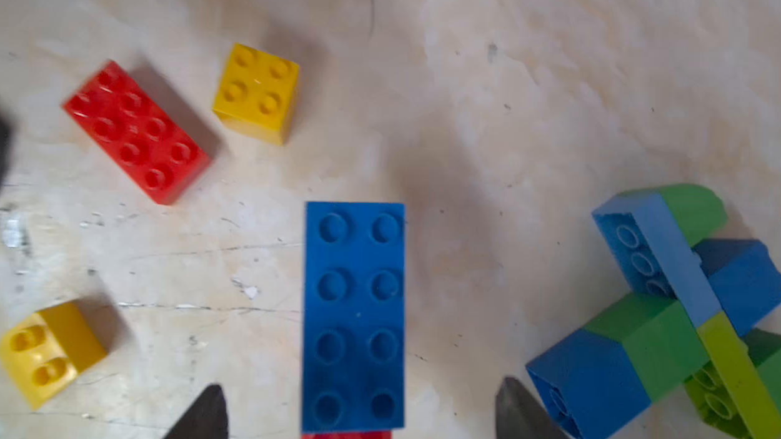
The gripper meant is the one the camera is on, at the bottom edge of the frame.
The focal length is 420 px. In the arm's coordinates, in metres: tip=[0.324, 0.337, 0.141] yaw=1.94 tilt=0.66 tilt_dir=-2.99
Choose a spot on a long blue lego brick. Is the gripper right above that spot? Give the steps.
Long blue lego brick: pixel (353, 313)
Going straight down, the gripper lands at: (340, 378)
Gap right in the image ≈ 0.005 m
Gap up in the image ≈ 0.018 m
Image right, in the arm's axes = (cos(yaw), sin(yaw)) = (cos(1.94), sin(1.94)) = (-0.361, 0.933)
Image up, in the arm's axes = (-sin(yaw), cos(yaw)) = (-0.933, -0.361)
Move = gap right × image right + gap up × image up = 0.005 × (-0.361, 0.933) + 0.018 × (-0.933, -0.361) = (-0.019, -0.002) m
Target = tip + move = (0.324, 0.337) + (-0.019, -0.002) = (0.305, 0.335) m
Length of the move = √((-0.019)² + (-0.002)²) = 0.019 m
Lined up (within 0.02 m)? 0.019 < 0.02, so yes
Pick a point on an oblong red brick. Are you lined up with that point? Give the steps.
Oblong red brick: pixel (136, 131)
Going straight down, the gripper lands at: (340, 378)
Gap right in the image ≈ -0.090 m
Gap up in the image ≈ 0.087 m
Image right, in the arm's axes = (cos(yaw), sin(yaw)) = (cos(1.94), sin(1.94)) = (-0.361, 0.933)
Image up, in the arm's axes = (-sin(yaw), cos(yaw)) = (-0.933, -0.361)
Move = gap right × image right + gap up × image up = -0.090 × (-0.361, 0.933) + 0.087 × (-0.933, -0.361) = (-0.049, -0.115) m
Target = tip + move = (0.324, 0.337) + (-0.049, -0.115) = (0.275, 0.222) m
Length of the move = √((-0.049)² + (-0.115)²) = 0.125 m
Lined up (within 0.02 m)? 0.125 ≥ 0.02, so no
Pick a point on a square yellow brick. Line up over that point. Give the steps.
Square yellow brick: pixel (257, 90)
Going straight down, the gripper lands at: (340, 378)
Gap right in the image ≈ -0.031 m
Gap up in the image ≈ 0.102 m
Image right, in the arm's axes = (cos(yaw), sin(yaw)) = (cos(1.94), sin(1.94)) = (-0.361, 0.933)
Image up, in the arm's axes = (-sin(yaw), cos(yaw)) = (-0.933, -0.361)
Move = gap right × image right + gap up × image up = -0.031 × (-0.361, 0.933) + 0.102 × (-0.933, -0.361) = (-0.084, -0.066) m
Target = tip + move = (0.324, 0.337) + (-0.084, -0.066) = (0.240, 0.271) m
Length of the move = √((-0.084)² + (-0.066)²) = 0.107 m
Lined up to begin with (within 0.02 m)? 0.107 ≥ 0.02, so no
